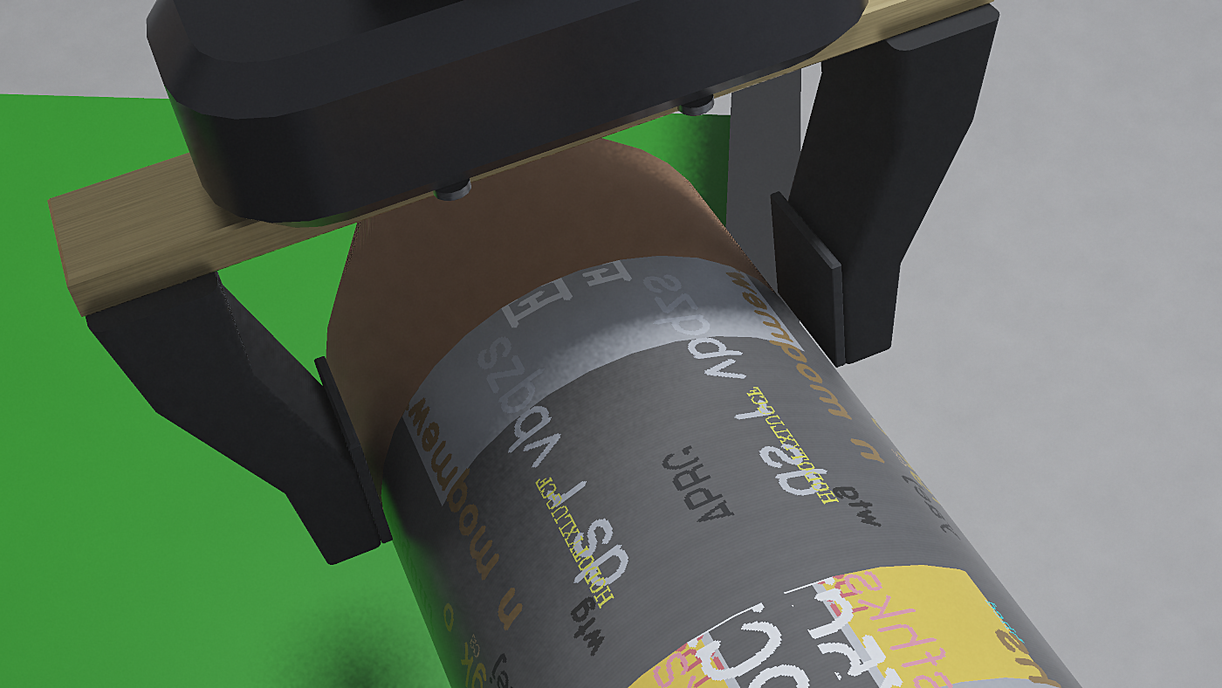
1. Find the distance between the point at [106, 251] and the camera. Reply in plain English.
In this image, the depth of the point at [106, 251] is roughly 0.201 m.
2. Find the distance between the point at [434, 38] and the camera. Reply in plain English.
In this image, the depth of the point at [434, 38] is roughly 0.186 m.
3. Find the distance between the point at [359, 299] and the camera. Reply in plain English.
In this image, the depth of the point at [359, 299] is roughly 0.264 m.
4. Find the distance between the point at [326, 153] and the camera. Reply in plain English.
In this image, the depth of the point at [326, 153] is roughly 0.187 m.
